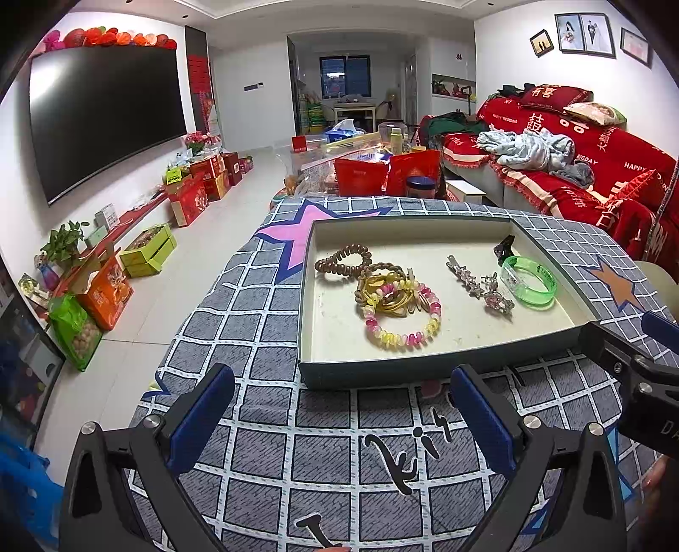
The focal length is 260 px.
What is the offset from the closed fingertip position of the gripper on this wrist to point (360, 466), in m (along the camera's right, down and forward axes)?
(0.012, 0.075, 0.007)

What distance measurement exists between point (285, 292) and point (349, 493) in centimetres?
20.0

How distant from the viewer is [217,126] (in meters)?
2.82

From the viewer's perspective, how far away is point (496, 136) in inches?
51.30

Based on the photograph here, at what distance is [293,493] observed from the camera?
12.5cm

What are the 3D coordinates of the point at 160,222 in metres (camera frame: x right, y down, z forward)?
(-1.427, -0.535, 1.645)

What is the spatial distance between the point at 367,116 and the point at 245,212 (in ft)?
14.35

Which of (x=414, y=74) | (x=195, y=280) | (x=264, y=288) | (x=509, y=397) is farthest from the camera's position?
(x=414, y=74)

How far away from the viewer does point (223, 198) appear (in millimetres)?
2242

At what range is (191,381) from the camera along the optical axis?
18.7 cm

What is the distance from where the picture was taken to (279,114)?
366.6 cm

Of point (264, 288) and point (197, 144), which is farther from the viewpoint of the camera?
point (197, 144)

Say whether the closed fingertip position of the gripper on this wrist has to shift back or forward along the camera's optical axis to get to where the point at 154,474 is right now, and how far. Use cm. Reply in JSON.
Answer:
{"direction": "back", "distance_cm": 9.1}

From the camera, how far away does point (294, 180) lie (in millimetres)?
846

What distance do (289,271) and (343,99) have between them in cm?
570.7

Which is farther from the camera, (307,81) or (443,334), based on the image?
(307,81)

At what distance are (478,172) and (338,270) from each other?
1820 millimetres

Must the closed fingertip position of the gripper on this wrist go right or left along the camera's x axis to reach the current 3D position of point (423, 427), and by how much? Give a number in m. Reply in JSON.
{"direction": "right", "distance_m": 0.055}

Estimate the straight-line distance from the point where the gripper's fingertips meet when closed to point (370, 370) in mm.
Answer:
44

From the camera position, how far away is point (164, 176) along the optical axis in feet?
6.41

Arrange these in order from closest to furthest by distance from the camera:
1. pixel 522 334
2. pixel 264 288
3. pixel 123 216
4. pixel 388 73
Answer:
pixel 522 334, pixel 264 288, pixel 123 216, pixel 388 73

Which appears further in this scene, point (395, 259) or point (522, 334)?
point (395, 259)

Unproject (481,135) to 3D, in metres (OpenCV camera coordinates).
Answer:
(0.966, -1.080, 1.396)

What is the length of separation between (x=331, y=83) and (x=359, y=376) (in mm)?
5893

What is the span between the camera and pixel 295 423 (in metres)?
0.16

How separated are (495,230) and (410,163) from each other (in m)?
0.51

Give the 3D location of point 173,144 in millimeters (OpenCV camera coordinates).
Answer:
(-1780, -1543, 2010)
